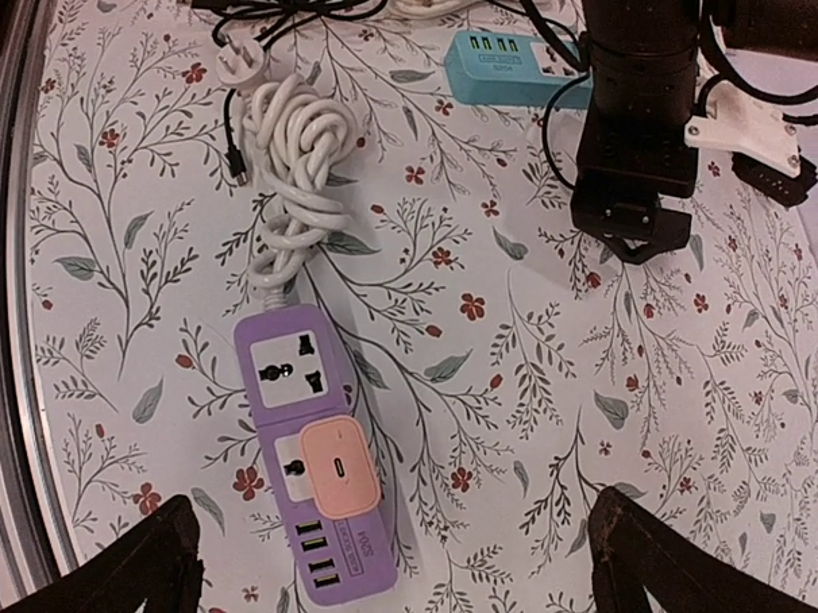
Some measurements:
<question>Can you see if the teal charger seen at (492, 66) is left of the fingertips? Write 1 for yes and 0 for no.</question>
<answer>0</answer>
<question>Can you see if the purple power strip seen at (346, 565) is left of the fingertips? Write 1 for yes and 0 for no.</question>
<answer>1</answer>
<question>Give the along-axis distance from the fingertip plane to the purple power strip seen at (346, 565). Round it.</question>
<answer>0.06 meters</answer>
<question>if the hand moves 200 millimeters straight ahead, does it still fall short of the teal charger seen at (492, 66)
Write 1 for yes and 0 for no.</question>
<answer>1</answer>
